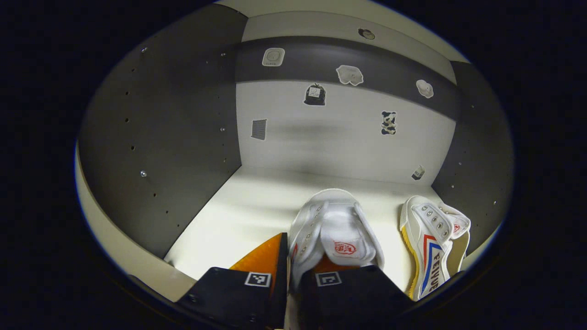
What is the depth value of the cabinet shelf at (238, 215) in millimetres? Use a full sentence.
Relative to the camera, the cabinet shelf at (238, 215) sits at a depth of 197 millimetres.
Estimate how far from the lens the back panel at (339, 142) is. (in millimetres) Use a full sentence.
The depth at the back panel at (339, 142) is 262 millimetres.
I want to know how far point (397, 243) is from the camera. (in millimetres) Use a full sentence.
Point (397, 243) has a depth from the camera of 141 millimetres.
